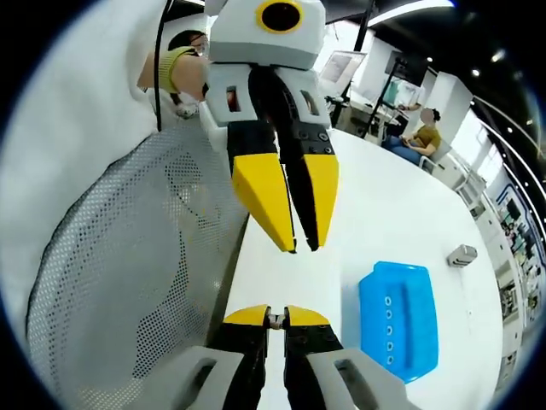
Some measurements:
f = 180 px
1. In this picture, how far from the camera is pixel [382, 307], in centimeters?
15.9 centimeters.
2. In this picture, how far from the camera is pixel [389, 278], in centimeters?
21.7 centimeters.
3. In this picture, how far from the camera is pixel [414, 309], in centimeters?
18.8 centimeters.
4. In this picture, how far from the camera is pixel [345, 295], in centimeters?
21.5 centimeters.
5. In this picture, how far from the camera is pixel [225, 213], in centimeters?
23.4 centimeters.
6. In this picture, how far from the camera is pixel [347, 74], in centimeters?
48.1 centimeters.
